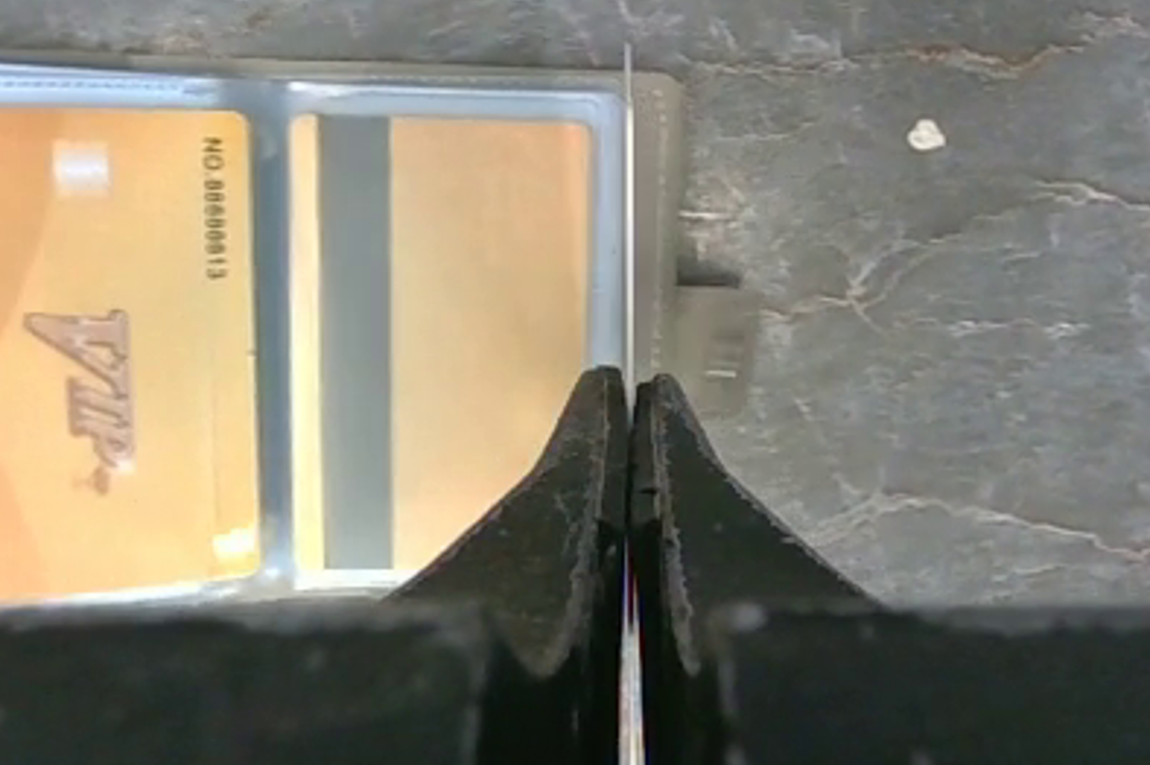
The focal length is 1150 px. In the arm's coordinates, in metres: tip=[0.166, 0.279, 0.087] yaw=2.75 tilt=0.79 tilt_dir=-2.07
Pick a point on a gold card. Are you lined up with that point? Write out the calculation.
Gold card: at (77, 237)
Spot straight below the gripper: (591, 321)
Error right in the picture ≈ -0.089 m
Error up in the picture ≈ 0.019 m
Picture right, in the arm's axes = (cos(yaw), sin(yaw)) = (cos(2.75), sin(2.75)) = (-0.924, 0.382)
Picture up, in the arm's axes = (-sin(yaw), cos(yaw)) = (-0.382, -0.924)
Move = error right × picture right + error up × picture up = -0.089 × (-0.924, 0.382) + 0.019 × (-0.382, -0.924) = (0.075, -0.052) m
Target = tip + move = (0.166, 0.279) + (0.075, -0.052) = (0.241, 0.227) m
Distance to move = √(0.075² + (-0.052)²) = 0.091 m
Lined up (within 0.02 m)? 0.091 ≥ 0.02, so no
